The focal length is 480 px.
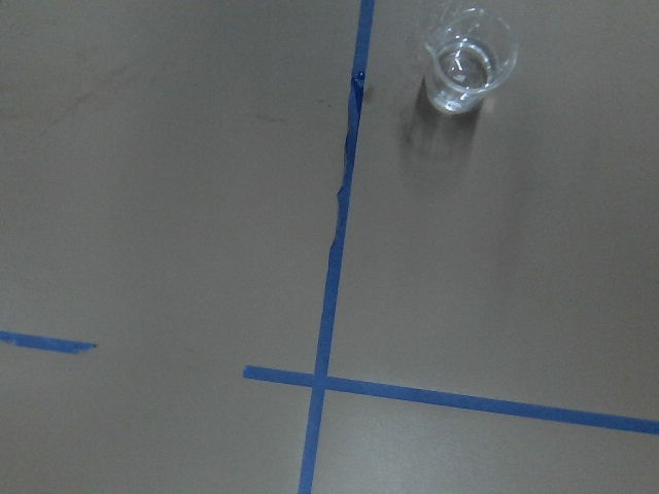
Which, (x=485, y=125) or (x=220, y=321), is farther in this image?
(x=220, y=321)

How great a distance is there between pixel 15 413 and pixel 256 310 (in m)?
0.216

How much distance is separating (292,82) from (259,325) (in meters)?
0.183

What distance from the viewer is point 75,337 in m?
0.373

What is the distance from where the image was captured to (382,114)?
0.346 meters

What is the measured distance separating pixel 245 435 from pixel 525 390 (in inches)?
8.37

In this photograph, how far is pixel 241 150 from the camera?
35.6 centimetres

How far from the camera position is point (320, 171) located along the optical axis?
352mm

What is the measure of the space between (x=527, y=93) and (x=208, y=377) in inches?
12.40

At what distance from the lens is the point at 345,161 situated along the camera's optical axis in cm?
35.0

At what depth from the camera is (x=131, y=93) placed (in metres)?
0.361

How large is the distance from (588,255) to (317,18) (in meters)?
0.260

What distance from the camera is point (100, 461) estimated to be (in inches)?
14.83

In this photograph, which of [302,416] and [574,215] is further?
[302,416]

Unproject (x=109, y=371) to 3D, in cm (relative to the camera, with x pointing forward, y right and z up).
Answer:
(37.2, -17.3, -9.8)

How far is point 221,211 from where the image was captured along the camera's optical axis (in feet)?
1.180

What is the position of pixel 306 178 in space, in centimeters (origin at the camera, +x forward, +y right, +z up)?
(35.3, -1.8, 5.0)

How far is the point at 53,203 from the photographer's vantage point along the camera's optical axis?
1.212 ft

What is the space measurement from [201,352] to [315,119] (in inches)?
7.73

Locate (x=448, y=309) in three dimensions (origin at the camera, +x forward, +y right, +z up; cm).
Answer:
(34.9, 8.6, -4.7)
